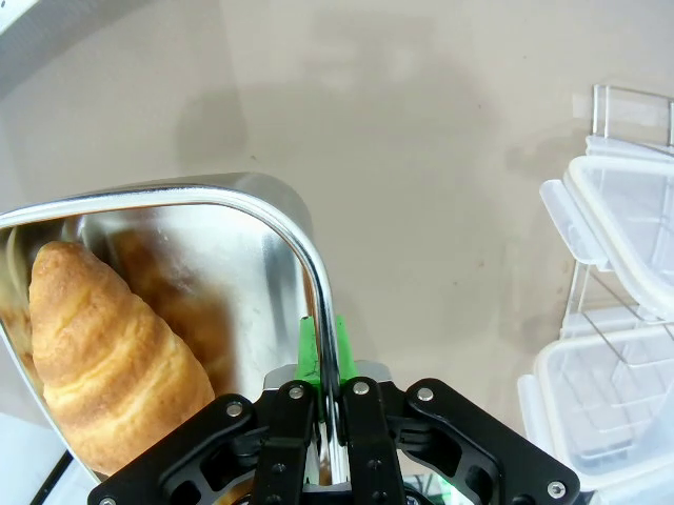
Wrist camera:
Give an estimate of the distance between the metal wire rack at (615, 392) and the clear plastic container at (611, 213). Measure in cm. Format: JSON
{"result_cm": 30.9}
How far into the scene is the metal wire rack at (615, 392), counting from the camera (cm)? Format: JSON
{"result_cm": 34.7}
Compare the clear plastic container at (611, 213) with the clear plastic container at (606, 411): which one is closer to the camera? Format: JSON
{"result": "clear plastic container at (611, 213)"}
